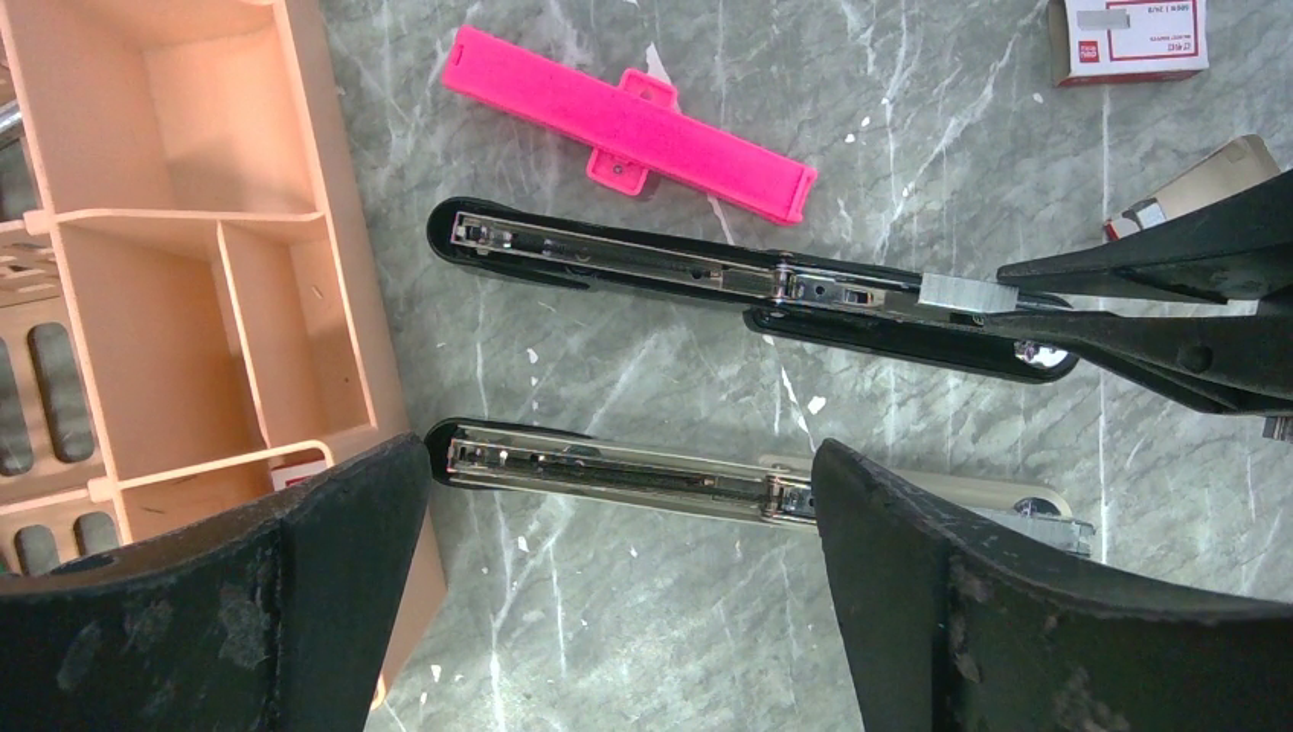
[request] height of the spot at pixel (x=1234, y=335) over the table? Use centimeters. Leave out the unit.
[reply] 13.3
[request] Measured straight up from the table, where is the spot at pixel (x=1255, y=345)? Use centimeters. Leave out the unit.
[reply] 13.8
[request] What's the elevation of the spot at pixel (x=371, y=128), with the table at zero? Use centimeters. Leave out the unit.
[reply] 0.0
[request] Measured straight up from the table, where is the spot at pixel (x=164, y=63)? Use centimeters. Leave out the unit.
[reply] 2.7
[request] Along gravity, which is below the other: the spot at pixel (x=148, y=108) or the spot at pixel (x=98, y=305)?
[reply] spot at pixel (x=148, y=108)
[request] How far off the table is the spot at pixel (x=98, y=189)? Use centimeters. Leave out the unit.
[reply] 6.9
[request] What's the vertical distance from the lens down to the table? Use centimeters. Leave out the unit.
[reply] 29.1
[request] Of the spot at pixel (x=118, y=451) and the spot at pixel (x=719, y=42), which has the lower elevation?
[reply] spot at pixel (x=719, y=42)
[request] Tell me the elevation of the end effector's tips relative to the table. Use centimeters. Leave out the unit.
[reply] 14.2
